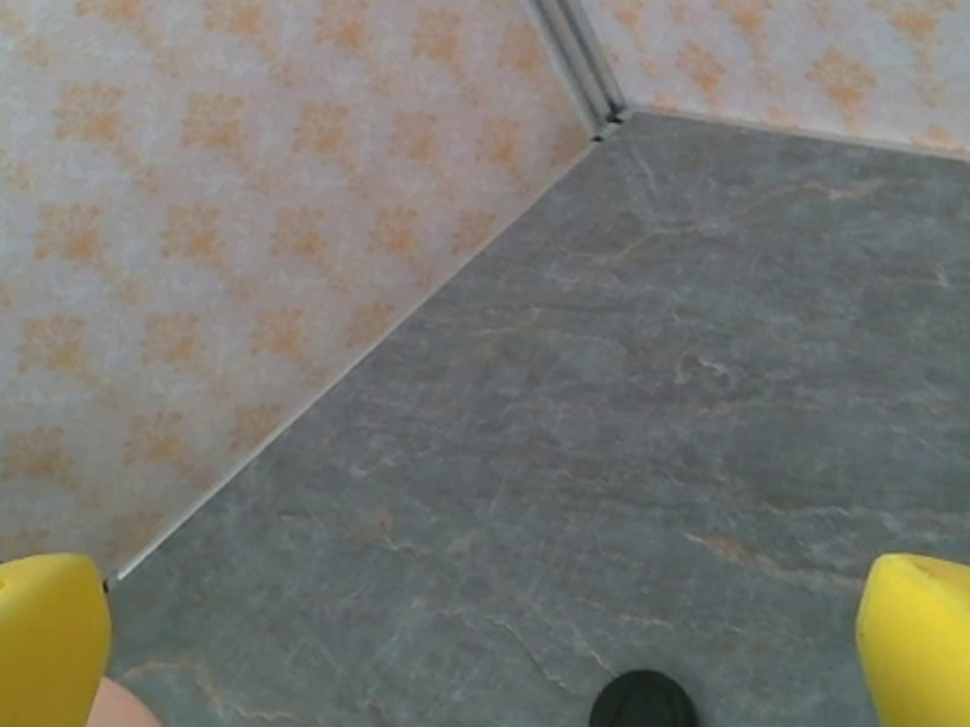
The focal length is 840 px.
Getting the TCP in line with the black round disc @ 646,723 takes 73 mm right and 265 mm down.
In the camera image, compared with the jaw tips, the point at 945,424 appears higher.
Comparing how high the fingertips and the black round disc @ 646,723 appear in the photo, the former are higher.
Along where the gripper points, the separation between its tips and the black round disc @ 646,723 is 176 mm.
